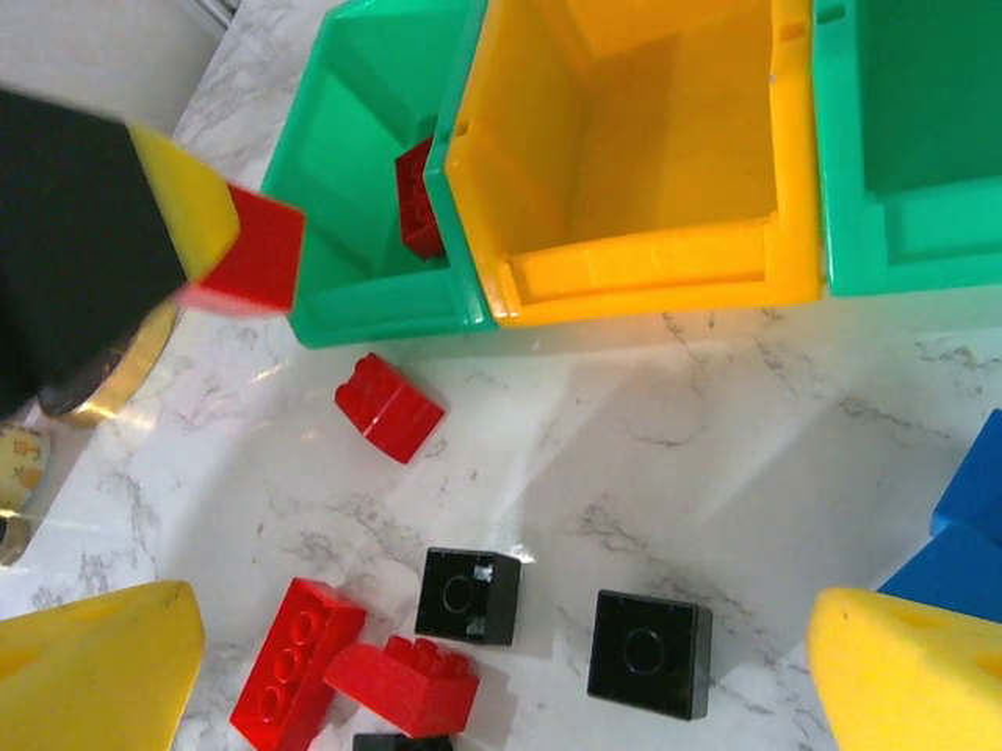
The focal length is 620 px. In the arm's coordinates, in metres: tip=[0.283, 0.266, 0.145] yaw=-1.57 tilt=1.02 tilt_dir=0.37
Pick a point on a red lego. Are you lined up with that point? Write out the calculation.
Red lego: at (254, 251)
Going straight down, the gripper lands at: (706, 661)
Error right in the image: about -0.077 m
Error up in the image: about 0.099 m
Image right, in the arm's axes = (cos(yaw), sin(yaw)) = (cos(-1.57), sin(-1.57)) = (0.001, -1.000)
Image up, in the arm's axes = (-sin(yaw), cos(yaw)) = (1.000, 0.001)
Move = error right * image right + error up * image up = -0.077 * (0.001, -1.000) + 0.099 * (1.000, 0.001) = (0.099, 0.077) m
Target = tip + move = (0.283, 0.266) + (0.099, 0.077) = (0.382, 0.343) m
Distance to move = sqrt(0.099^2 + 0.077^2) = 0.125 m
Lined up (within 0.02 m)? 0.125 >= 0.02, so no
